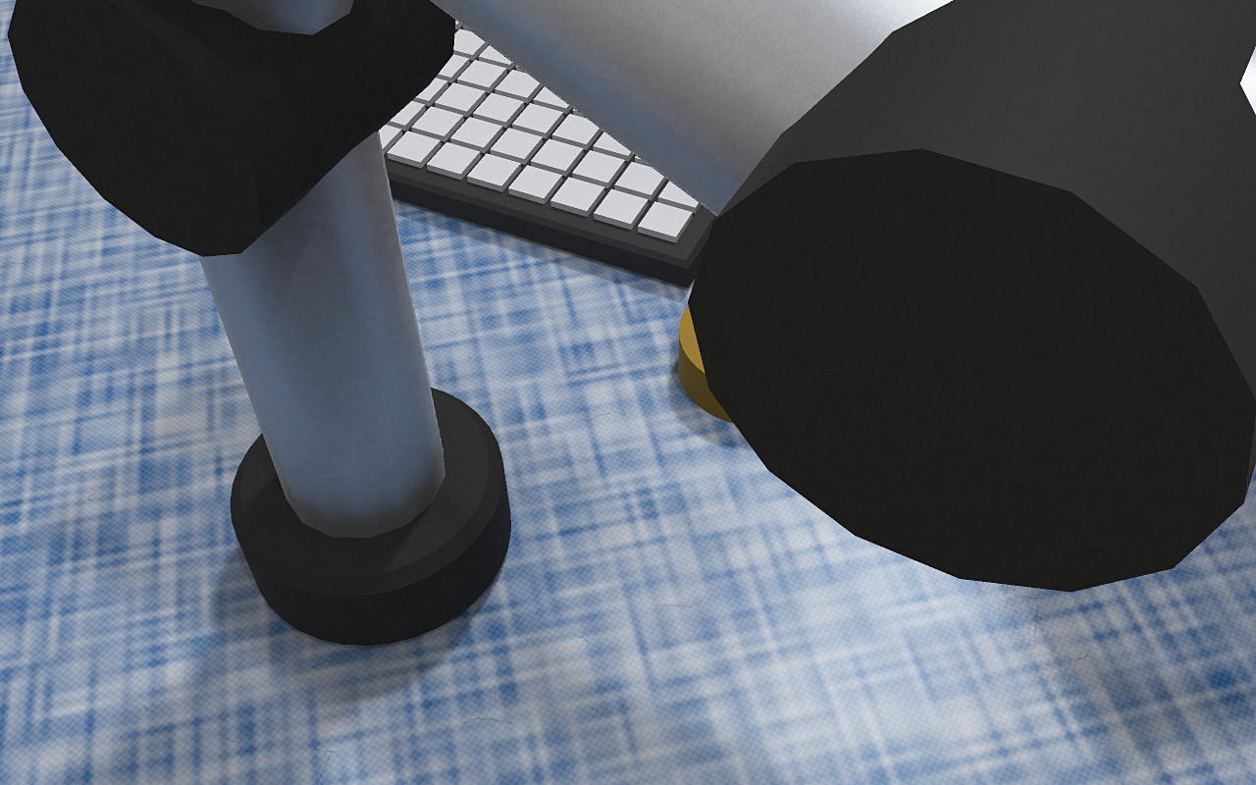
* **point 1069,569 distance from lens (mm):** 151
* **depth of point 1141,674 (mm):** 378
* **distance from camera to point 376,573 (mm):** 365
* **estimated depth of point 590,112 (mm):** 175
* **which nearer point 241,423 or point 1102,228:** point 1102,228
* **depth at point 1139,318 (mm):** 122
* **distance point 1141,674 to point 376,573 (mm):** 227
